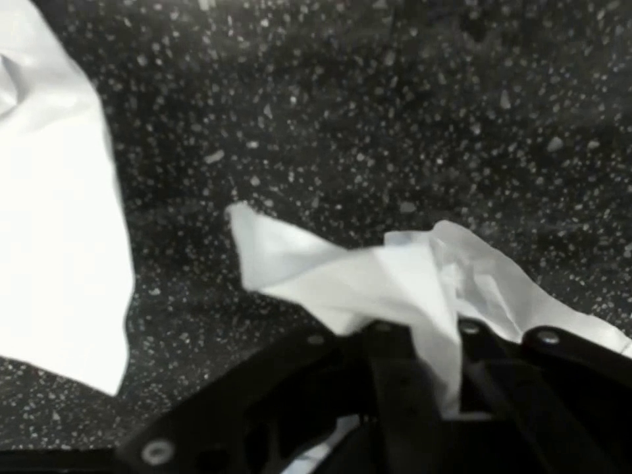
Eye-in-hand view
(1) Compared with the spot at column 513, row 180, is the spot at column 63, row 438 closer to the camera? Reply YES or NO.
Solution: NO
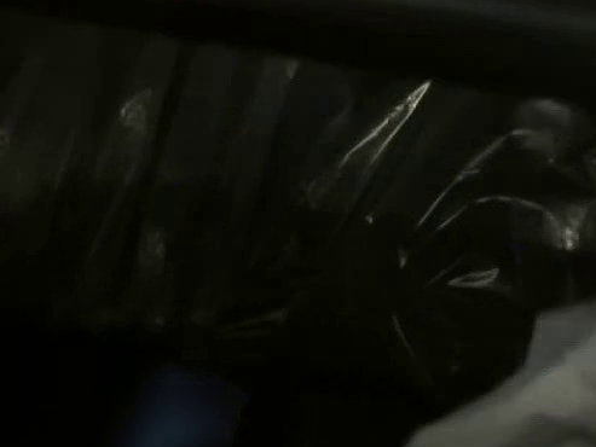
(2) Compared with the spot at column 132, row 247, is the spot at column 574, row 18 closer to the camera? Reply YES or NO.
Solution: YES
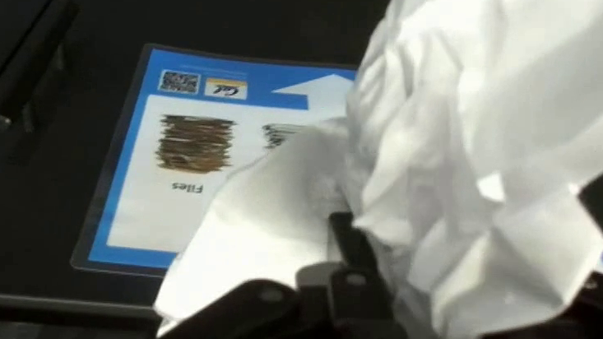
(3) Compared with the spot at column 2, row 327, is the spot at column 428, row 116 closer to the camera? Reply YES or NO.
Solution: YES
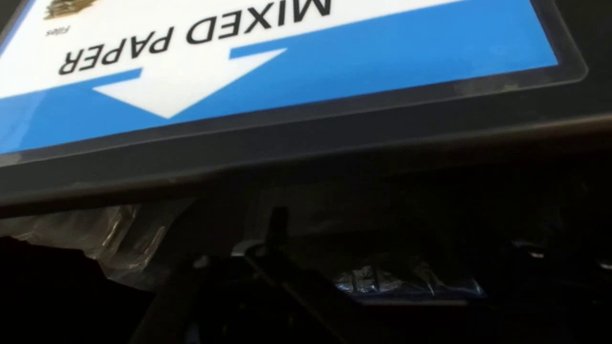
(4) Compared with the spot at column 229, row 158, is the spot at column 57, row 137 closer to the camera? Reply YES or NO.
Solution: NO
